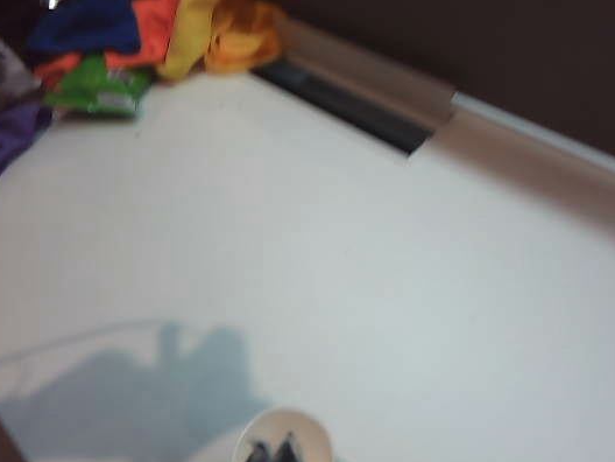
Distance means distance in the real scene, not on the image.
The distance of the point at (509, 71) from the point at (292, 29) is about 0.38m.
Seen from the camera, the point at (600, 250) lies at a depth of 0.60m.
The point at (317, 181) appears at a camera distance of 0.73m.
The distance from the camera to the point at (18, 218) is 0.74m.
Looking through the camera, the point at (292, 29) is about 0.90m away.
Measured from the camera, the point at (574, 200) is 0.65m away.
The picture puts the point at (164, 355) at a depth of 0.57m.
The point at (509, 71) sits 0.68m from the camera.
